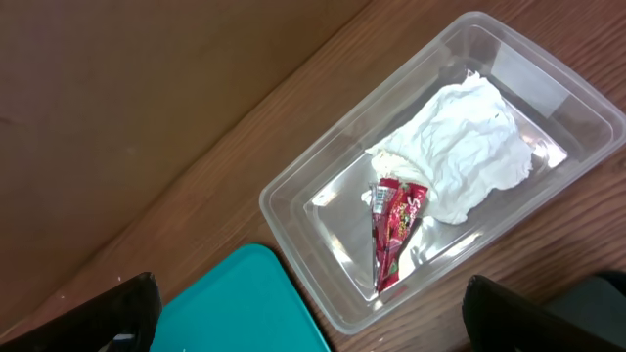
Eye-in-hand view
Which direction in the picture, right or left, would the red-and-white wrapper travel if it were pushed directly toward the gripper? left
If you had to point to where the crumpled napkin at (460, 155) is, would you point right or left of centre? right
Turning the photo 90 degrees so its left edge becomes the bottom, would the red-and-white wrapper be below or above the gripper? above
